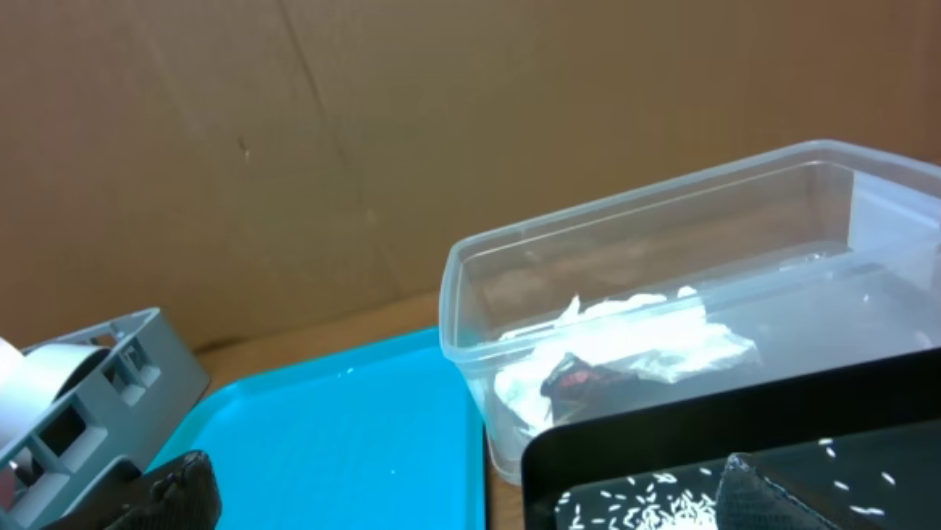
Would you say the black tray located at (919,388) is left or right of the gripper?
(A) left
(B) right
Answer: B
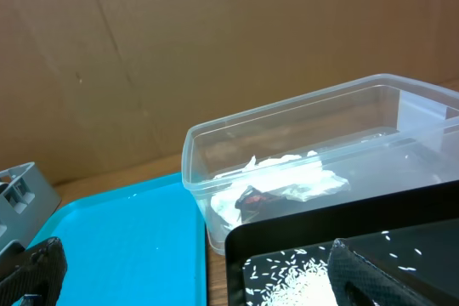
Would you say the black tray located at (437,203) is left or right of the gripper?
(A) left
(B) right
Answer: B
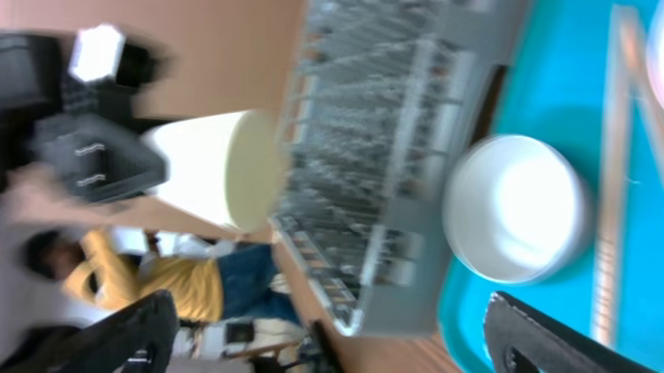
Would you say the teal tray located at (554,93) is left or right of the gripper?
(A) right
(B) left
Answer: A
